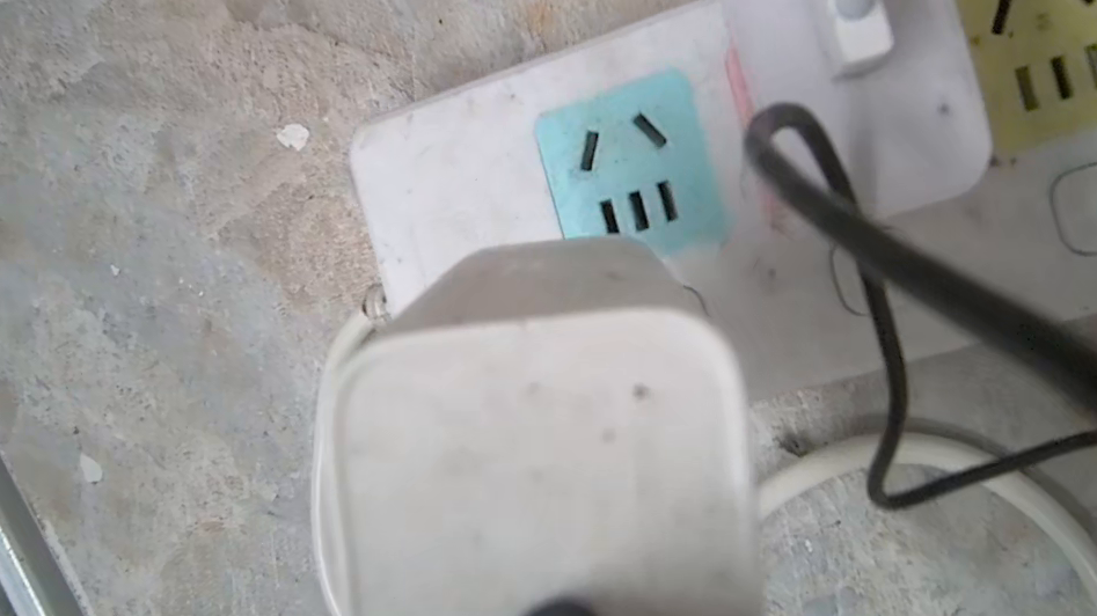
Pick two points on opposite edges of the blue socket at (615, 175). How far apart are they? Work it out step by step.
Physical size ≈ 3.4 cm
Edges: (550, 193), (708, 151)
Size in the image = sqrt((708 - 550)^2 + (193 - 151)^2) = 163 px
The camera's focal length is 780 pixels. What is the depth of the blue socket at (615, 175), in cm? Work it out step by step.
Distance from the camera = focal length * physical size / size in the image = 780 * 3.4 / 163 = 16.3 cm
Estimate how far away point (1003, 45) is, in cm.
14.9
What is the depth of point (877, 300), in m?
0.153
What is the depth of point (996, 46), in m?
0.149
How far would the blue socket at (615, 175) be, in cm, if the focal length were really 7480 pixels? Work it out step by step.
Distance from the camera = focal length * physical size / size in the image = 7480 * 3.4 / 163 = 156.0 cm
